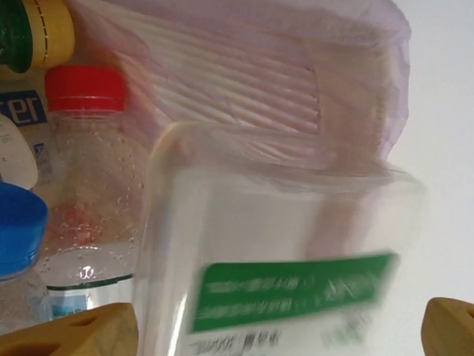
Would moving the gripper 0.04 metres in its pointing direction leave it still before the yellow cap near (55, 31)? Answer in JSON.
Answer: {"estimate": true}
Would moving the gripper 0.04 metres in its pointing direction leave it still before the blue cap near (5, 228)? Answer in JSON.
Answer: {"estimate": false}
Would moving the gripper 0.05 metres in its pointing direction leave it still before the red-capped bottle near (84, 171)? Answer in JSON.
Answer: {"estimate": true}
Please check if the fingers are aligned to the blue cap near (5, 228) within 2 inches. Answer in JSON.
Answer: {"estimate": false}
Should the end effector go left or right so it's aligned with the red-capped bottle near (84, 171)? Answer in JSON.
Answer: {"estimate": "left"}
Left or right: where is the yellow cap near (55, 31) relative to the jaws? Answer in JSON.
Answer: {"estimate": "left"}
